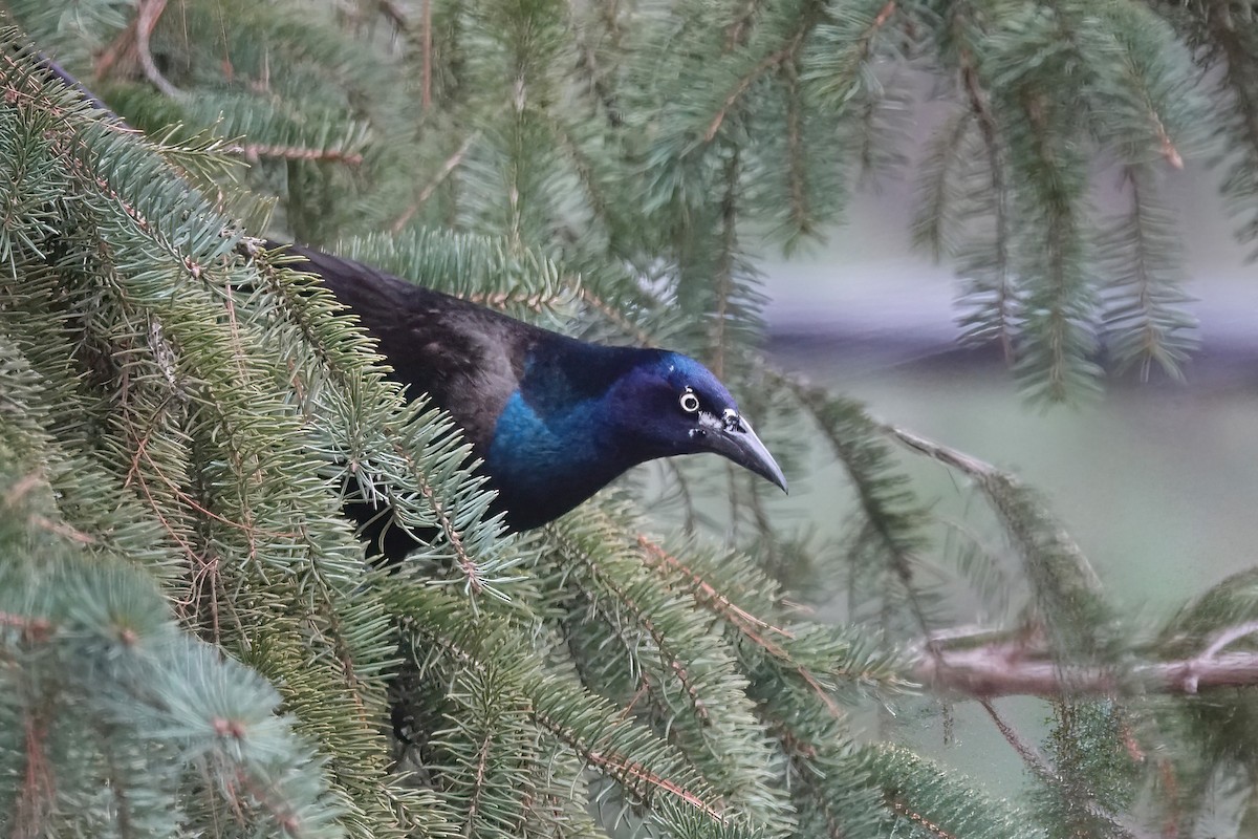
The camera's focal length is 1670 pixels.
### Can you estimate how wide the black bird at (527, 392) actually is in cm? Tell me briefly.
roughly 8.5 cm

